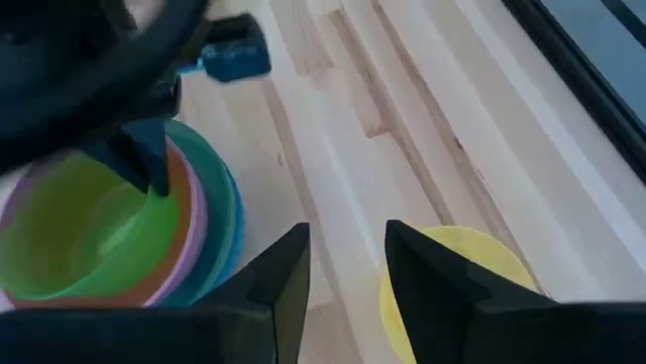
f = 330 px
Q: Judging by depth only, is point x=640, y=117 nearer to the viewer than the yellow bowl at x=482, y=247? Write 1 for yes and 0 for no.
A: 0
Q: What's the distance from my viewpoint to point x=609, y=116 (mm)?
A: 330 mm.
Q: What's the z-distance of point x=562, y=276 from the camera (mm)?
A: Somewhere near 288 mm.
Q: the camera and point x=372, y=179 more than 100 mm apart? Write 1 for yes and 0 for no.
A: 1
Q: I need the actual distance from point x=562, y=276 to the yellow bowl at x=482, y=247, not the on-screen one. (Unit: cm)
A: My estimate is 9.2 cm.
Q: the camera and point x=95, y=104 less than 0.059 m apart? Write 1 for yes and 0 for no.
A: 0
